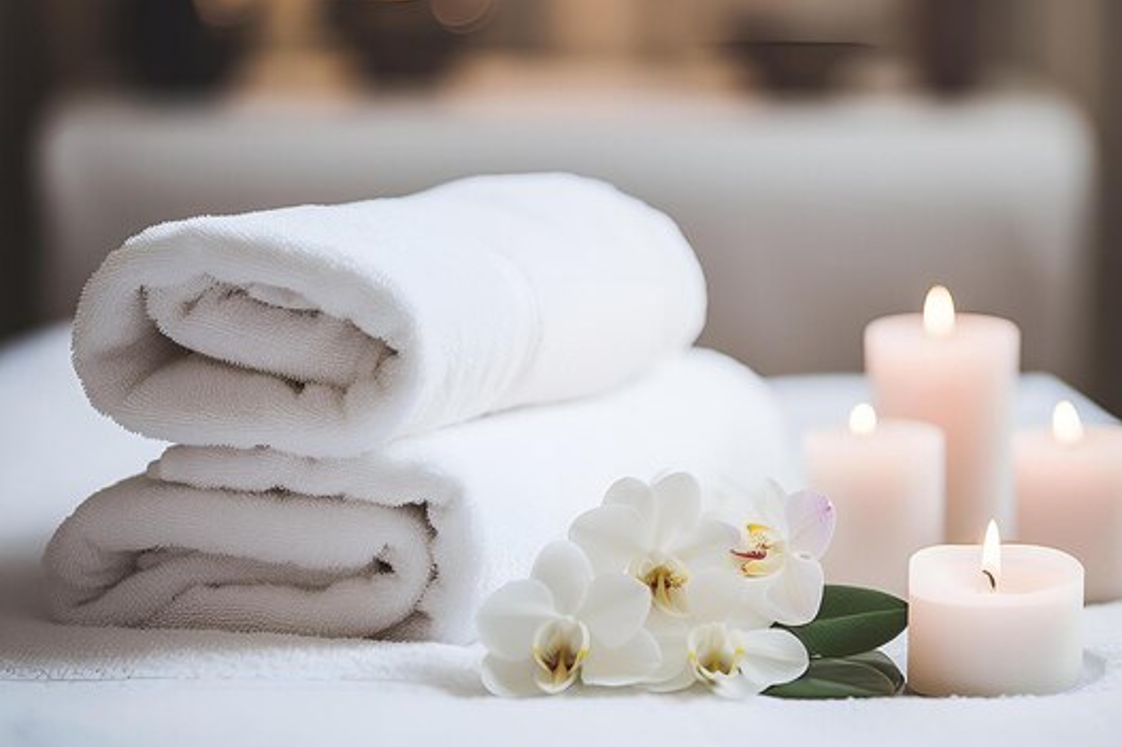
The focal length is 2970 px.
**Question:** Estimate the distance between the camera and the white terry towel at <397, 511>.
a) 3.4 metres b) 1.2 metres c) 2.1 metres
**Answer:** b)

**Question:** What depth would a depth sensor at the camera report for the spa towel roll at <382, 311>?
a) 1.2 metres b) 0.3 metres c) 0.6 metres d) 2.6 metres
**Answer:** a)

